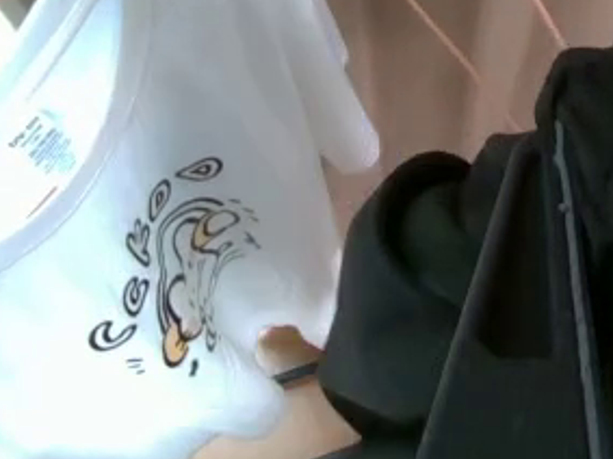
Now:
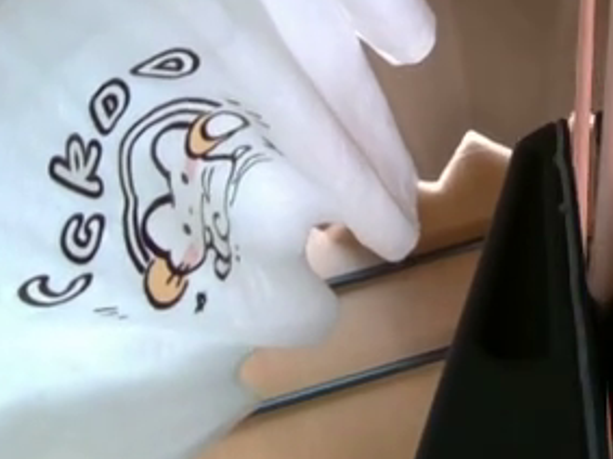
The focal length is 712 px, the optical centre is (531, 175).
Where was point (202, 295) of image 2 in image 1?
[195, 362]
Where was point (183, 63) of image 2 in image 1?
[210, 169]
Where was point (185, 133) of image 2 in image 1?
[193, 227]
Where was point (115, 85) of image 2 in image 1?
[164, 184]
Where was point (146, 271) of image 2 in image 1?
[165, 332]
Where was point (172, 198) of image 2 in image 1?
[183, 277]
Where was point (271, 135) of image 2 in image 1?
[255, 230]
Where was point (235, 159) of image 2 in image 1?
[218, 254]
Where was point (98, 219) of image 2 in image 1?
[145, 284]
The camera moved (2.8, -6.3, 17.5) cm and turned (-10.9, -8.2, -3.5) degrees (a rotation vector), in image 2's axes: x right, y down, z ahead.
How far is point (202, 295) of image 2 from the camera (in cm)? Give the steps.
Same point in image 1: (195, 362)
Lens distortion: small
Corrected for the turn = (195, 362) rotated by (10.9, 8.2, 3.5) degrees = (314, 200)
Parallax in x = 314 - 202 = 112 px
Pixels from centre = 314 - 531 = -217 px
Depth = (focal length * move right - pixels from centre * move ahead) / parallax = (712 * 2.8 - (-217) * 17.5) / 112 = (1993.6 - (-3797.5)) / 112 = 5791.1 / 112 = 51.7 cm
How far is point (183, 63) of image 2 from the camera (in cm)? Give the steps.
Same point in image 1: (210, 169)
Lens distortion: small
Corrected for the turn = (210, 169) rotated by (10.9, 8.2, 3.5) degrees = (326, 19)
Parallax in x = 326 - 183 = 143 px
Pixels from centre = 326 - 531 = -205 px
Depth = (focal length * move right - pixels from centre * move ahead) / parallax = (712 * 2.8 - (-205) * 17.5) / 143 = (1993.6 - (-3587.5)) / 143 = 5581.1 / 143 = 39.0 cm
